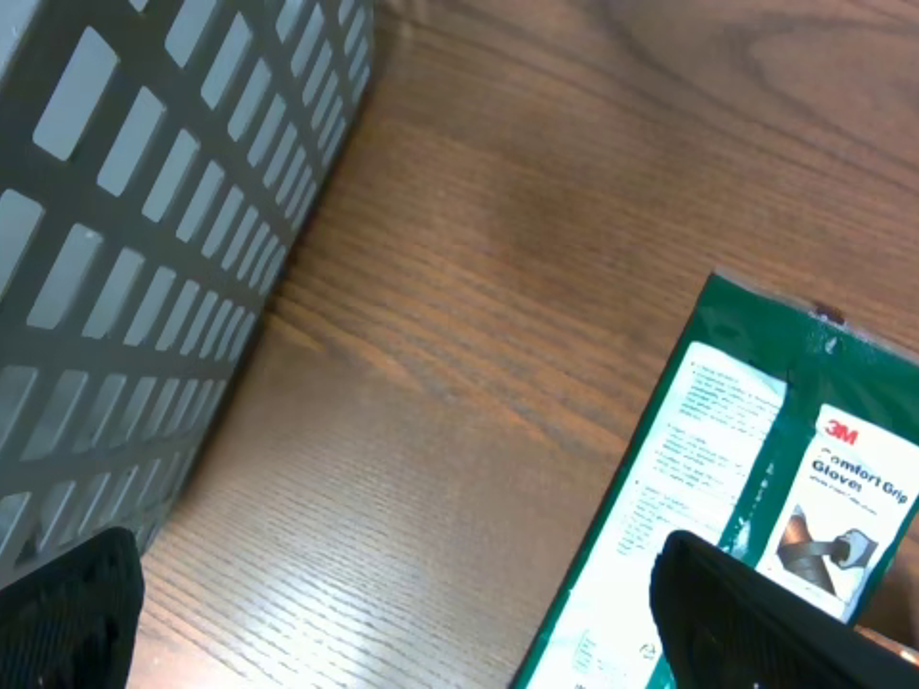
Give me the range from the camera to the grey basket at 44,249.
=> approximately 133 mm
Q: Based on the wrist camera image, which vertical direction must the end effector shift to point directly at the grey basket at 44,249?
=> up
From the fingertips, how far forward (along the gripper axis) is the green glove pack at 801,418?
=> approximately 194 mm
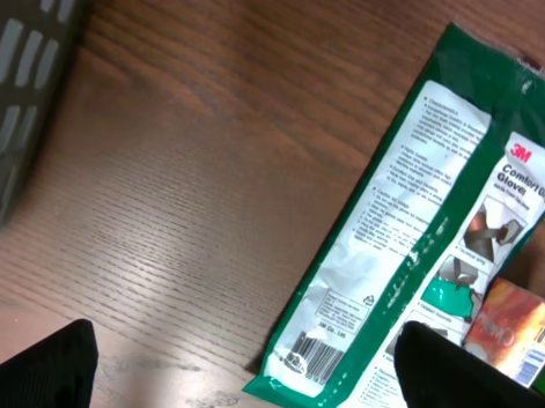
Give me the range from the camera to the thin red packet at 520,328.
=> approximately 242 mm
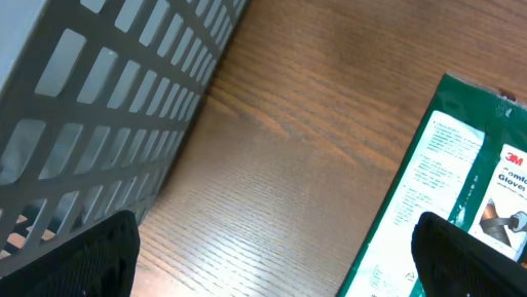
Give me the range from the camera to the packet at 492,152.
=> approximately 312 mm
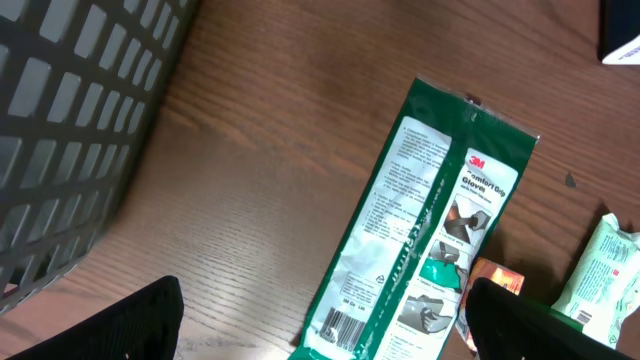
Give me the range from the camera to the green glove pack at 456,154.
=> approximately 312 mm
